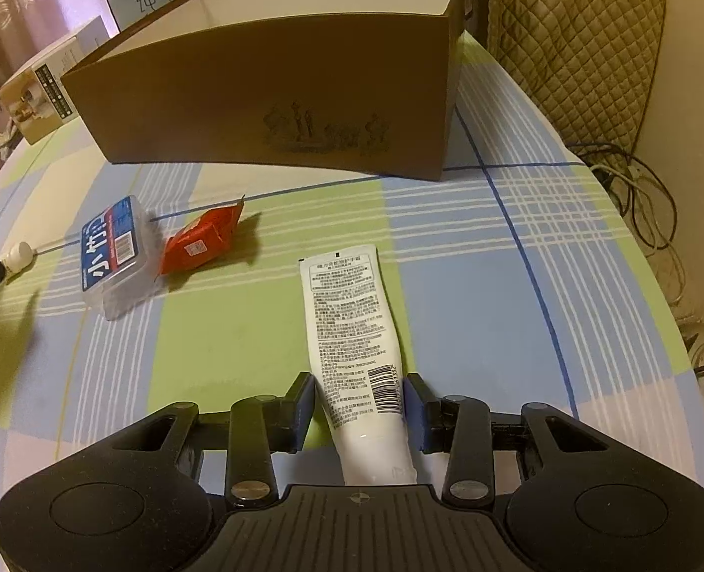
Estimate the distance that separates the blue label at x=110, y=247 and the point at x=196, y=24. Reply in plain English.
The Euclidean distance from the blue label at x=110, y=247 to the point at x=196, y=24 measures 36.4 centimeters.
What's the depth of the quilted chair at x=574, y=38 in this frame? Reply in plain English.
The z-distance from the camera to the quilted chair at x=574, y=38 is 46.5 centimeters.
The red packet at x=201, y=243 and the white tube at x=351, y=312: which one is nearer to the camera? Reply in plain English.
Out of the red packet at x=201, y=243 and the white tube at x=351, y=312, closest to the camera is the white tube.
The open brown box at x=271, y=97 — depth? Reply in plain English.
From where the picture was taken, the open brown box at x=271, y=97 is about 21.8 centimeters away.
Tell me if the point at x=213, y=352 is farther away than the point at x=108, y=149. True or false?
False.
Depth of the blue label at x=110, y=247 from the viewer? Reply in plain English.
In this image, the depth of the blue label at x=110, y=247 is roughly 21.1 centimeters.
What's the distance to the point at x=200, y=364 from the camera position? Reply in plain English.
The z-distance from the camera to the point at x=200, y=364 is 19.1 centimeters.
